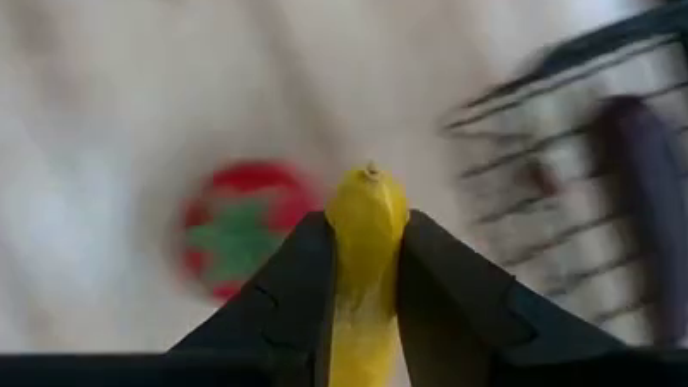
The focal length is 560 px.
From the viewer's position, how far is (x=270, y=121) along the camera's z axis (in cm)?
29.1

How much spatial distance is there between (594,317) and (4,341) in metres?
0.321

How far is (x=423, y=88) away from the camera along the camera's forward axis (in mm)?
312

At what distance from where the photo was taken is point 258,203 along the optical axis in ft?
0.752

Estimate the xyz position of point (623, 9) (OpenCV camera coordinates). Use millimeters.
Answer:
(173, -114, 343)

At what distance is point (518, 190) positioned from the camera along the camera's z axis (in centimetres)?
32.8

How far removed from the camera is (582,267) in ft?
1.125

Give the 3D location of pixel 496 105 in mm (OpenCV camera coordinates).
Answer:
(87, -51, 323)

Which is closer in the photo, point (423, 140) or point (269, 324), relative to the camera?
point (269, 324)

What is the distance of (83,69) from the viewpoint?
265mm

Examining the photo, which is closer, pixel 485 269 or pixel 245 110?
pixel 485 269

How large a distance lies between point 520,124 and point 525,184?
35 millimetres

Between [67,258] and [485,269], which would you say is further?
[67,258]

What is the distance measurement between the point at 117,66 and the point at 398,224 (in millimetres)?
219

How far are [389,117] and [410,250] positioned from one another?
22.4 centimetres

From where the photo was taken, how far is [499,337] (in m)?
0.064

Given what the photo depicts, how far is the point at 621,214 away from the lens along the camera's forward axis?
341mm

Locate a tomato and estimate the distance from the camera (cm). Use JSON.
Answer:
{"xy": [238, 227], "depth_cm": 22.8}
